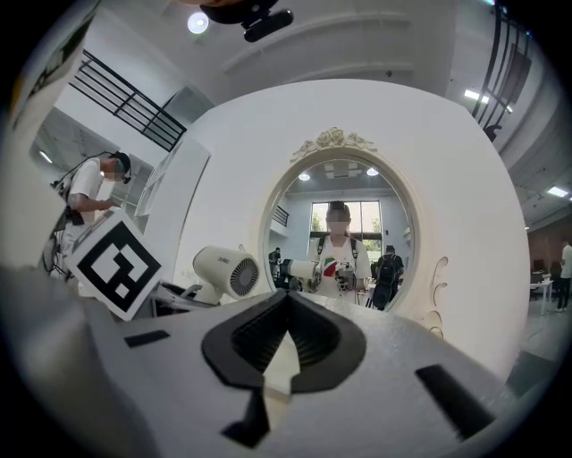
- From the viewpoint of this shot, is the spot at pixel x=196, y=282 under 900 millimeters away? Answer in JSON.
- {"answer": true}
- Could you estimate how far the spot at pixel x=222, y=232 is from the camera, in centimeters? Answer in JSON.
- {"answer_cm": 57.4}
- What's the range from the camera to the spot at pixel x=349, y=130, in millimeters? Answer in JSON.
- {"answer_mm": 416}
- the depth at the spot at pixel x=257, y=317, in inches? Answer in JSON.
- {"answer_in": 2.7}
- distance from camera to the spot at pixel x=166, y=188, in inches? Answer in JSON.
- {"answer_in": 28.2}
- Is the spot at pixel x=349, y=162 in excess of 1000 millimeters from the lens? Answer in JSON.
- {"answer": false}
